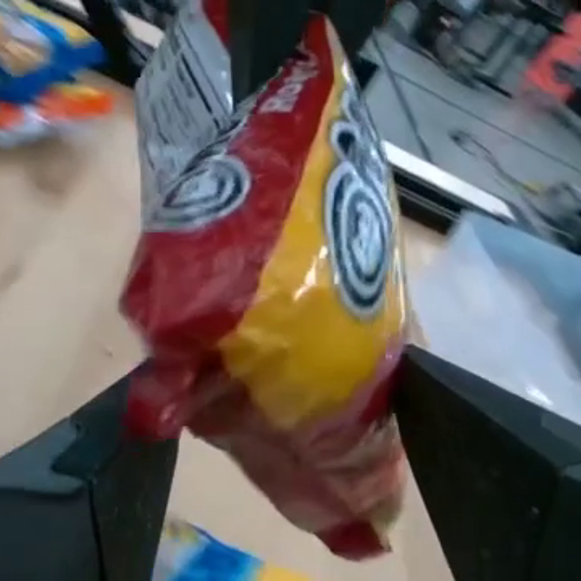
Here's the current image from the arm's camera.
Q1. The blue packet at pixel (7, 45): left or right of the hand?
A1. Left, that's it.

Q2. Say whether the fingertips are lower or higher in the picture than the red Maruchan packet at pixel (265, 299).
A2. The fingertips are lower in the picture.

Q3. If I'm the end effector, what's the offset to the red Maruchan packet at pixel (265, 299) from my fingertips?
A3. The move is 0.01 metres to the left, 0.03 metres up and 0.03 metres back.

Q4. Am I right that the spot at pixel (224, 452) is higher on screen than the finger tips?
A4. No.

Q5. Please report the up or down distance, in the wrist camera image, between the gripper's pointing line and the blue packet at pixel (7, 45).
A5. Around 0.08 metres up, I think.

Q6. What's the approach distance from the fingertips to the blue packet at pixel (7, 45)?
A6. About 0.25 metres.

